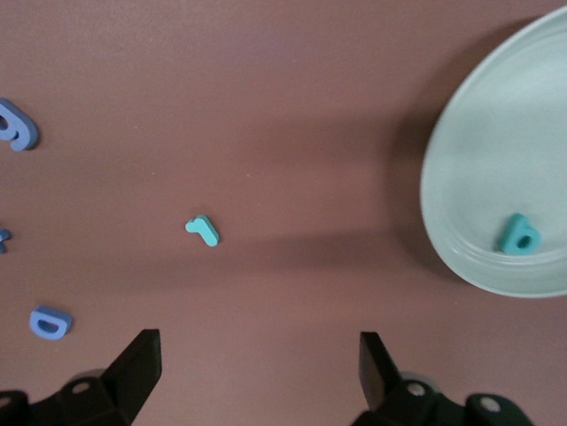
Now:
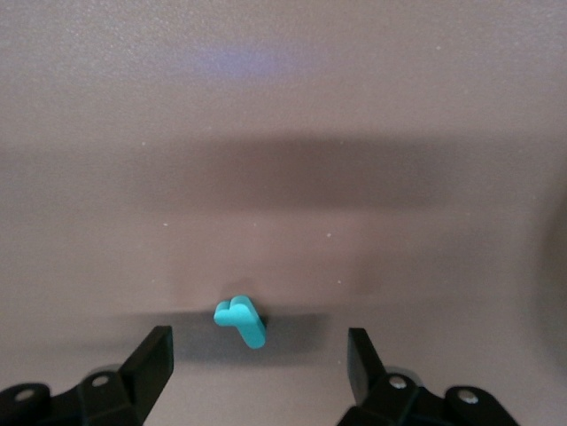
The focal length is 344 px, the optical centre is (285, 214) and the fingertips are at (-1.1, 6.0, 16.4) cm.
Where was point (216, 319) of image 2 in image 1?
[186, 228]
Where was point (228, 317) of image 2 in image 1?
[194, 227]
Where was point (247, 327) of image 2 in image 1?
[204, 232]
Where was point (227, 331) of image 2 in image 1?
[192, 235]
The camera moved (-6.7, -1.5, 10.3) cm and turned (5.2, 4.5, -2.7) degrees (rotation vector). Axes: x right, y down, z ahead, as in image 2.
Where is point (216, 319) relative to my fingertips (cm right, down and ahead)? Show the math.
In image 1: (186, 228)
Lens distortion: small
Corrected for the turn = (186, 228) rotated by (-5.2, -4.5, 2.7) degrees = (154, 255)
Shift in y = 255 − 319 = -64 px
Pixels from centre = 255 − 214 = 41 px
Depth = (focal length × move down − pixels from centre × move ahead) / shift = (344 × (-1.5) − 41 × 10.3) / (-64) = (-516 − 422.3) / (-64) = -938.3 / (-64) = 14.7 cm
Right of the camera = (x − centre x) × depth / focal length = (216 − 285) × 14.7 / 344 = -2.9 cm
Down from the camera = (y − centre y) × depth / focal length = (319 − 214) × 14.7 / 344 = 4.5 cm
Offset = (right, down, depth) − fingertips = (-2.9, 4.5, 14.7) − (-1.1, 6.0, 16.4) = (-1.8, -1.5, -1.7) cm
Between the fingers? maybe
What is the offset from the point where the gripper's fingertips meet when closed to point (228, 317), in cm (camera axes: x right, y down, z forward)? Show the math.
In image 1: (194, 227)
Lens distortion: small
Corrected for the turn = (194, 227) rotated by (-5.2, -4.5, 2.7) degrees = (162, 254)
Shift in x = 162 − 228 = -66 px
Pixels from centre = 162 − 285 = -123 px
Depth = (focal length × move right − pixels from centre × move ahead) / shift = (344 × (-6.7) − (-123) × 10.3) / (-66) = (-2304.8 − (-1266.9)) / (-66) = -1037.9 / (-66) = 15.7 cm
Right of the camera = (x − centre x) × depth / focal length = (228 − 285) × 15.7 / 344 = -2.6 cm
Down from the camera = (y − centre y) × depth / focal length = (317 − 214) × 15.7 / 344 = 4.7 cm
Offset = (right, down, depth) − fingertips = (-2.6, 4.7, 15.7) − (-1.1, 6.0, 16.4) = (-1.5, -1.3, -0.7) cm
Between the fingers? maybe
